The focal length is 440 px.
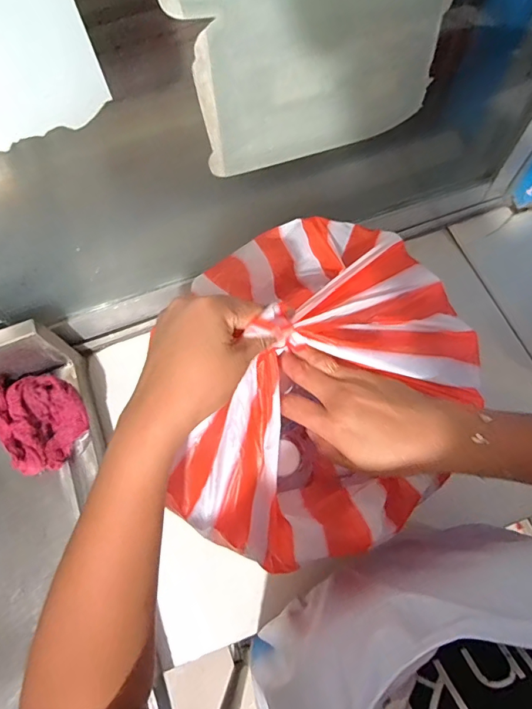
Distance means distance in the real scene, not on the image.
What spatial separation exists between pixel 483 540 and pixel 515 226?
1.674 feet

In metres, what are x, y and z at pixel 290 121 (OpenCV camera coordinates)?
(0.024, -0.226, 0.421)

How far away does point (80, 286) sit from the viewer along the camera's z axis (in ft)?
1.765

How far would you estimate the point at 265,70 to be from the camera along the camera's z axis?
37.0cm

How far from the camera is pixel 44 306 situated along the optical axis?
1.781ft

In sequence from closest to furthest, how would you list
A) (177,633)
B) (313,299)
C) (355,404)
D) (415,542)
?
1. (355,404)
2. (313,299)
3. (415,542)
4. (177,633)

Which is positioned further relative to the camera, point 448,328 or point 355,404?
point 448,328

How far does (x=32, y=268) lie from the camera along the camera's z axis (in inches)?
19.29

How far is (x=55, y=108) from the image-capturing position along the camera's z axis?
33.8cm

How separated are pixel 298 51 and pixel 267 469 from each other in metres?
0.347

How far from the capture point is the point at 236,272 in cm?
40.4

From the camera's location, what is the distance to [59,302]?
0.549 m

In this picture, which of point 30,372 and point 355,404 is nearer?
point 355,404

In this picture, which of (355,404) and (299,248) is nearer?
(355,404)

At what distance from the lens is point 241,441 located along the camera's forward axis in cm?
34.2

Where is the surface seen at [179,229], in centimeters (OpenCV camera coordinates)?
(-11.5, -16.7, 58.0)

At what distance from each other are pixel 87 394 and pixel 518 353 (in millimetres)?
593

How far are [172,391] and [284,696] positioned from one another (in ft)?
0.710

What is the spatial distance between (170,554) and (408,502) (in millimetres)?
330

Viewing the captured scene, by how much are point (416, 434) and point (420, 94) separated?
355 millimetres

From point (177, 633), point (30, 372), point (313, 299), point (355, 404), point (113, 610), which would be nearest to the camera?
point (113, 610)

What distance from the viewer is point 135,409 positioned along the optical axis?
26.9cm

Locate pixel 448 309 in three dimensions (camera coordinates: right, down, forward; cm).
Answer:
(17.9, -4.4, 42.8)
